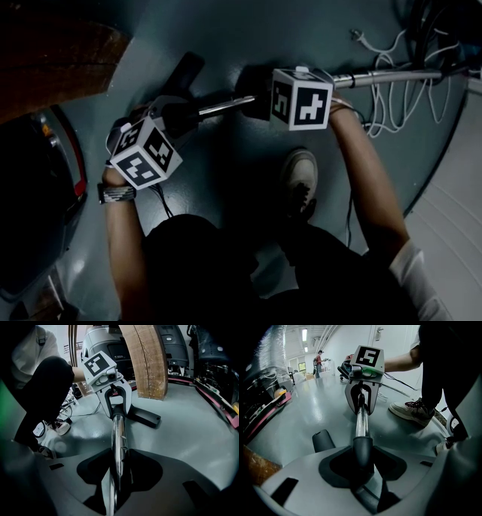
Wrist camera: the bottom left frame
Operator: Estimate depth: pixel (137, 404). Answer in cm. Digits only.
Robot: 28.0
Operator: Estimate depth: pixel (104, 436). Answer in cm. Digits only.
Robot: 19.3
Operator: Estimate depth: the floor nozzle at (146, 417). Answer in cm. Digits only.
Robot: 16.4
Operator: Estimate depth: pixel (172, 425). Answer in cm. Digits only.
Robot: 14.4
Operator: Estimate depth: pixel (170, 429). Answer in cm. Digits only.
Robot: 13.9
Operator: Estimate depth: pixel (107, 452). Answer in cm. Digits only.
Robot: 8.8
